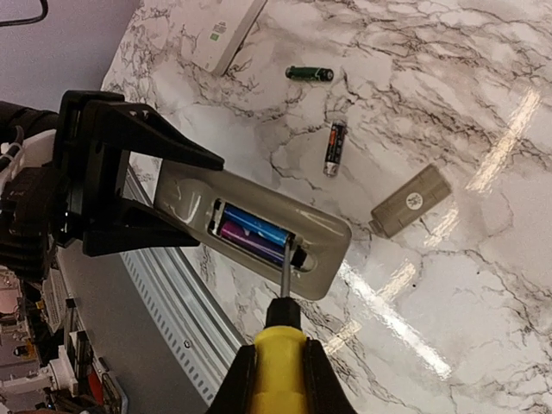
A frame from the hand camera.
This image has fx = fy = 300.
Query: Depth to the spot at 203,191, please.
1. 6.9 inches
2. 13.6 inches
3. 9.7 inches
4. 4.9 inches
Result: 1. 6.9 inches
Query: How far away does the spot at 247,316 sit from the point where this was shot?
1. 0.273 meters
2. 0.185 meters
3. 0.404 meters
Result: 1. 0.273 meters
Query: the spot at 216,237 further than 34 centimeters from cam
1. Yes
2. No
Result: 2. No
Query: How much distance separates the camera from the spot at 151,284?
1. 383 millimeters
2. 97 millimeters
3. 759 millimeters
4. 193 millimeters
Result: 1. 383 millimeters
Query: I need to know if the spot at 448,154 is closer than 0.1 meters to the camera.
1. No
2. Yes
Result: 1. No
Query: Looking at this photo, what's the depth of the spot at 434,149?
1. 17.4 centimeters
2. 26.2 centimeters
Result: 1. 17.4 centimeters
